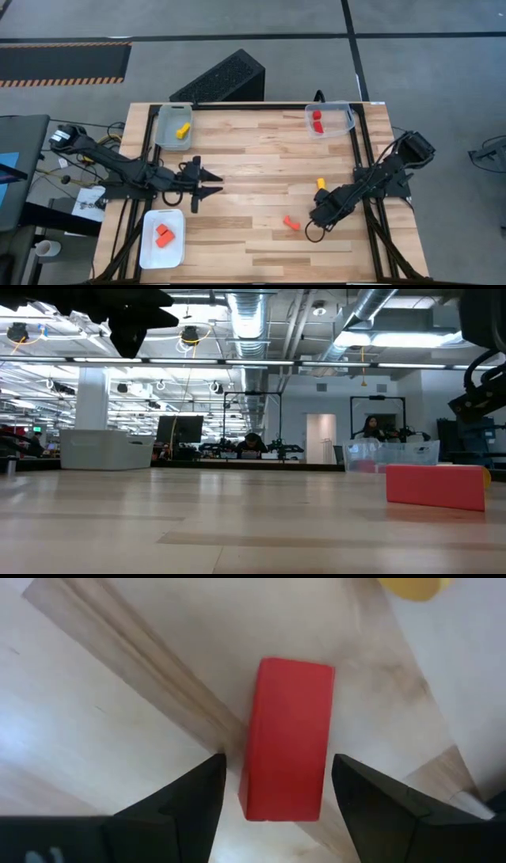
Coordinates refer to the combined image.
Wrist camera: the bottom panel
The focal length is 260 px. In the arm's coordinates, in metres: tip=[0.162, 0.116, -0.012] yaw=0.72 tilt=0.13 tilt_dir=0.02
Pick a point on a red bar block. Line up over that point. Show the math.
Red bar block: at (286, 736)
Where the gripper would land: (281, 765)
Gap right in the picture ≈ 0.000 m
Gap up in the picture ≈ 0.018 m
Picture right, in the arm's axes = (cos(yaw), sin(yaw)) = (cos(0.72), sin(0.72)) = (0.752, 0.659)
Picture up, in the arm's axes = (-sin(yaw), cos(yaw)) = (-0.659, 0.752)
Move = gap right × picture right + gap up × picture up = 0.000 × (0.752, 0.659) + 0.018 × (-0.659, 0.752) = (-0.012, 0.014) m
Goal = tip + move = (0.162, 0.116) + (-0.012, 0.014) = (0.150, 0.130) m
Distance to move = √((-0.012)² + 0.014²) = 0.018 m
Lined up before moving (within 0.02 m)? 0.018 < 0.02, so yes
